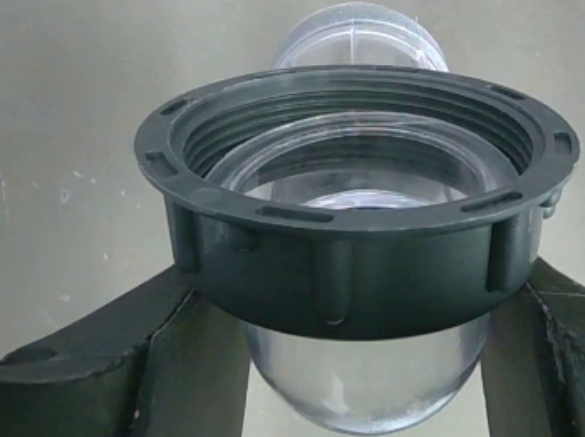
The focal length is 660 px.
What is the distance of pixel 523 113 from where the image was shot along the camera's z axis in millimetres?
121

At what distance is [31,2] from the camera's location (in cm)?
28.5

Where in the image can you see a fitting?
[354,206]

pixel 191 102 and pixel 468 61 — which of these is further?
pixel 468 61

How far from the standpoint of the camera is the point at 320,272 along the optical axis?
0.09m

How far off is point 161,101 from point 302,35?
14.4 cm

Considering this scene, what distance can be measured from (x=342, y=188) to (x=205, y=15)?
7.80 inches

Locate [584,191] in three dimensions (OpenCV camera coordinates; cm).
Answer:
(17.5, -1.6, 37.9)

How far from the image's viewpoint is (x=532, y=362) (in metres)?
0.10

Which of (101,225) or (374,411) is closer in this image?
(374,411)

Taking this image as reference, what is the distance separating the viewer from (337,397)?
109 mm

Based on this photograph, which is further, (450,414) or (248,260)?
(450,414)

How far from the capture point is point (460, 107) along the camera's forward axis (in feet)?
0.44

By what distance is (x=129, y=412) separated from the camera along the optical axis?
0.08 m

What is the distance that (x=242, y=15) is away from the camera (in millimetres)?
312

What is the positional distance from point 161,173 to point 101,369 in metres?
0.04

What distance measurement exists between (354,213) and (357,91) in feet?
0.20

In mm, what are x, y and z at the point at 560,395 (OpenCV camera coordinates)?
(35, 23, 84)
